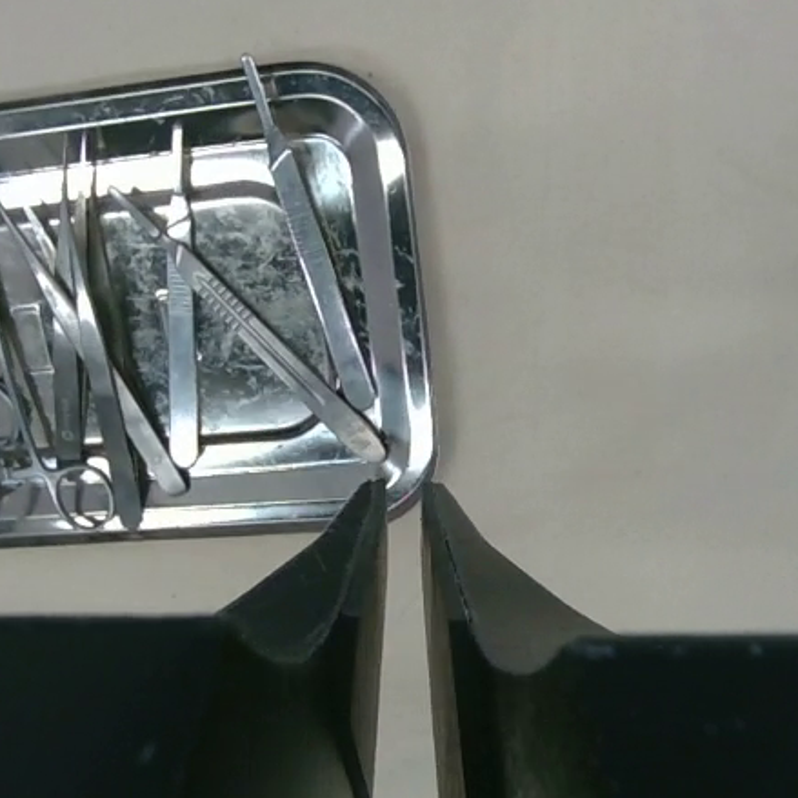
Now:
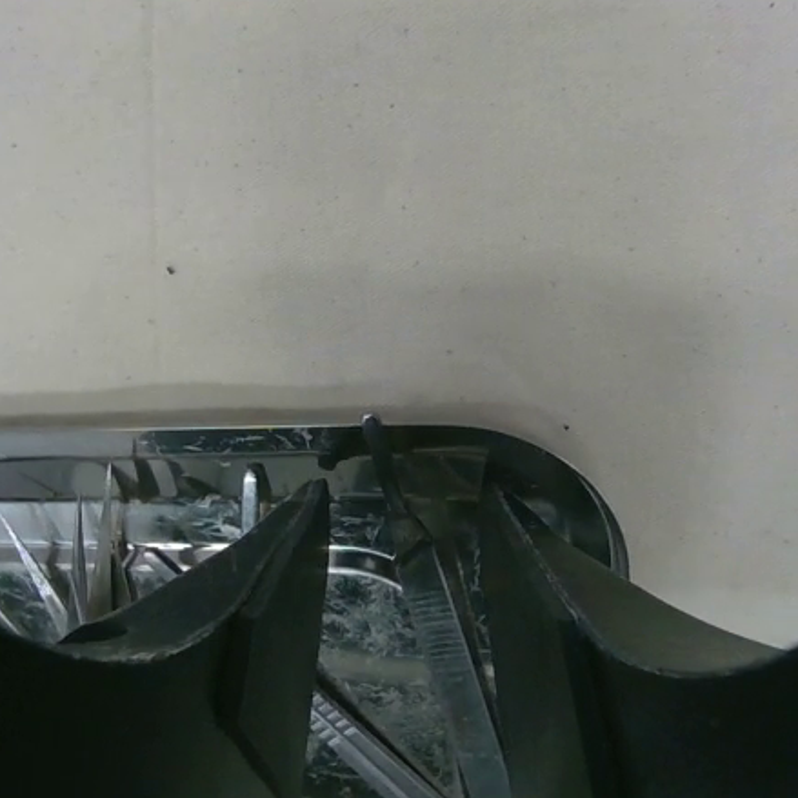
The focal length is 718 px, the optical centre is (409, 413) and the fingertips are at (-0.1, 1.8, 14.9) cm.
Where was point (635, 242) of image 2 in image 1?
out of view
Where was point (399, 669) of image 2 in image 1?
[281, 270]
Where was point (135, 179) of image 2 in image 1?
out of view
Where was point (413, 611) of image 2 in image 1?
[287, 222]
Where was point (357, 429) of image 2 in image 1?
[242, 80]
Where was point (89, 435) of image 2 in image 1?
[70, 111]
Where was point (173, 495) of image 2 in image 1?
[127, 151]
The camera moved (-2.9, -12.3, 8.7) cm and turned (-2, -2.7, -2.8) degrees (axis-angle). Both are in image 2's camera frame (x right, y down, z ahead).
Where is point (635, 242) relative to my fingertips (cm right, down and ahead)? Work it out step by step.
In image 1: out of view, so can't triangulate
Depth by eye ≈ 13.2 cm
Right of the camera = (x - centre x) * depth / focal length = (635 - 409) * 13.2 / 718 = 4.2 cm
Down from the camera = (y - centre y) * depth / focal length = (242 - 413) * 13.2 / 718 = -3.1 cm
Offset = (right, down, depth) - fingertips = (4.2, -3.1, 13.2) - (-0.1, 1.8, 14.9) = (4.3, -4.9, -1.7) cm
Would the fingertips close on that exact spot? no
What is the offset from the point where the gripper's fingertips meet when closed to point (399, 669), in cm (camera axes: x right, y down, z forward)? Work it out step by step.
In image 1: (281, 270)
Lens distortion: small
Without the rotation = (281, 270) rotated by (2, 2.7, 2.8) degrees = (323, 240)
Disparity in y = 240 - 669 = -429 px
Pixels from centre = 240 - 413 = -173 px
Depth = (focal length * move down - pixels from centre * move ahead) / disparity = (718 * (-12.3) - (-173) * 8.7) / (-429) = (-8831.4 - (-1505.1)) / (-429) = -7326.3 / (-429) = 17.1 cm
Right of the camera = (x - centre x) * depth / focal length = (399 - 409) * 17.1 / 718 = -0.2 cm
Down from the camera = (y - centre y) * depth / focal length = (669 - 413) * 17.1 / 718 = 6.1 cm
Offset = (right, down, depth) - fingertips = (-0.2, 6.1, 17.1) - (-0.1, 1.8, 14.9) = (-0.1, 4.3, 2.2) cm
Would the fingertips close on that exact spot? no
